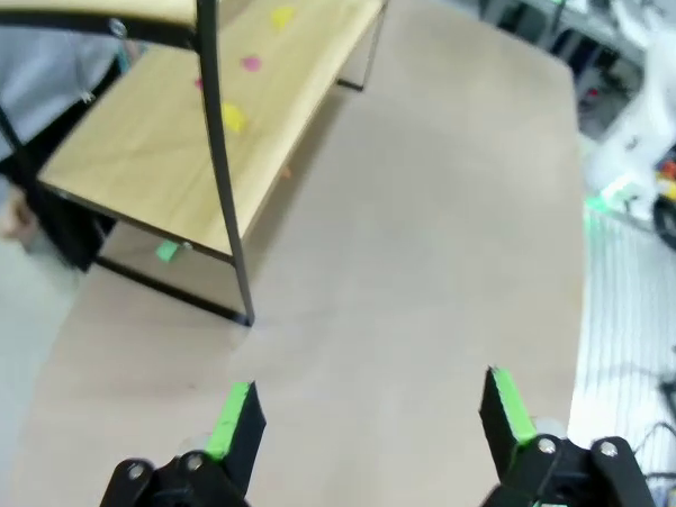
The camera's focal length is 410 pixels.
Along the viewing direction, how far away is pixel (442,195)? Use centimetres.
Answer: About 52.7 centimetres from the camera.
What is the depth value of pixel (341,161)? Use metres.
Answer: It's about 0.525 metres away.
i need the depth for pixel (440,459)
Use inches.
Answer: It's roughly 14.8 inches from the lens.
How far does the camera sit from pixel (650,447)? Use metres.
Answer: Around 0.529 metres.
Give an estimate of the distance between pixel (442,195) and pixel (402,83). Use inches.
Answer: I'd say 8.6 inches.
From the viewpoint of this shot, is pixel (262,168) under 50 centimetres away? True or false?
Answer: true
